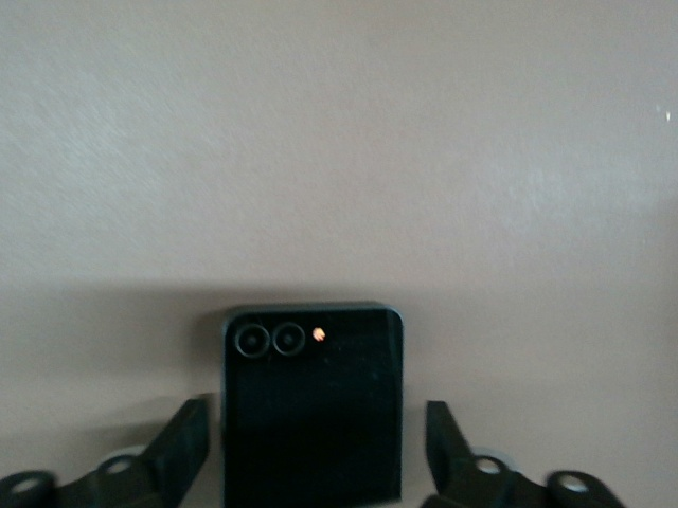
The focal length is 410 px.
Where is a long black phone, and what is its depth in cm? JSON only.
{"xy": [311, 404], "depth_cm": 14.0}
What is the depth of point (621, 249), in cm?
22.7
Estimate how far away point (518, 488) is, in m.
0.104
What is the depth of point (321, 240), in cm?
17.1
